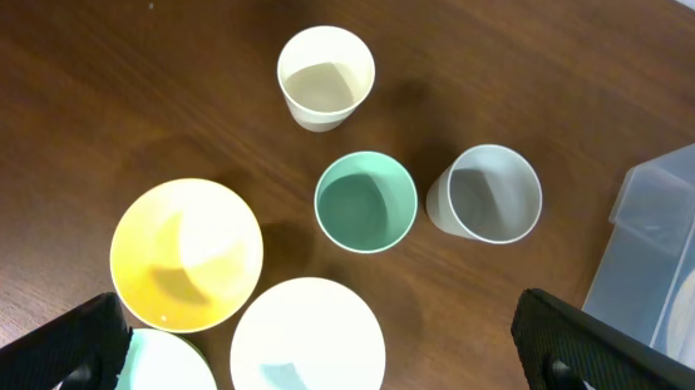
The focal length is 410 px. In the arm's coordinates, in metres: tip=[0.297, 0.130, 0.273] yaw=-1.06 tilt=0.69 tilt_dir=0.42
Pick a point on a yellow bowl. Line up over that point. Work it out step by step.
Yellow bowl: pixel (186, 255)
Spot straight below the gripper: (300, 277)
Offset right in the image ≈ -0.103 m
Offset up in the image ≈ 0.017 m
Image right, in the arm's axes = (cos(yaw), sin(yaw)) = (cos(-1.06), sin(-1.06)) = (0.489, -0.872)
Image up, in the arm's axes = (-sin(yaw), cos(yaw)) = (0.872, 0.489)
Move = offset right * image right + offset up * image up = -0.103 * (0.489, -0.872) + 0.017 * (0.872, 0.489) = (-0.036, 0.098) m
New position = tip + move = (0.297, 0.130) + (-0.036, 0.098) = (0.261, 0.228) m
Distance to move = sqrt((-0.036)^2 + 0.098^2) = 0.104 m
Lined up before moving (within 0.02 m)? 0.104 >= 0.02, so no
